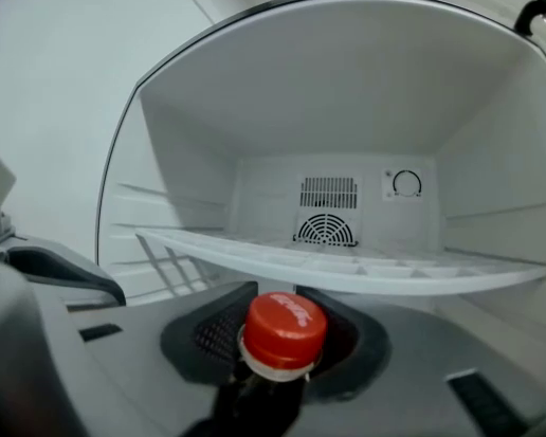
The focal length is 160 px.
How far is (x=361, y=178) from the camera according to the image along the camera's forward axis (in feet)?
0.719

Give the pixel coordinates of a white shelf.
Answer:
[356, 265]

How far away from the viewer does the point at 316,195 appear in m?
0.244

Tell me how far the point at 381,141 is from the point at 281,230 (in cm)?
19.9

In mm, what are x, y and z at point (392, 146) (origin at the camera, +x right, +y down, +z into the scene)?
(169, -98, 180)

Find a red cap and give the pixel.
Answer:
[284,328]

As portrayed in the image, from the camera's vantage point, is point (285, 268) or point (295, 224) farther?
point (295, 224)

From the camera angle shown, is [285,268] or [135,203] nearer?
[285,268]

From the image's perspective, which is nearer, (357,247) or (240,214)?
(357,247)

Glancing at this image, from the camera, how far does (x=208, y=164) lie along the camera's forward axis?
9.12 inches

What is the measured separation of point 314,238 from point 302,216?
40 mm

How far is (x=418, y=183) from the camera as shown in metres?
0.185

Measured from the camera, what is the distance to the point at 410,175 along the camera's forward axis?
19.0cm

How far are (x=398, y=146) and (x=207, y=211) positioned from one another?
0.300 meters

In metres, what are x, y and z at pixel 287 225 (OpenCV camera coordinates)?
(0.023, 0.012, 0.260)

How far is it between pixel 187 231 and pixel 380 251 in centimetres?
27.0

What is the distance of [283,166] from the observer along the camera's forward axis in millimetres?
265

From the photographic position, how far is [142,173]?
14.2 centimetres

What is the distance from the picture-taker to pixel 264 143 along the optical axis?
230 millimetres
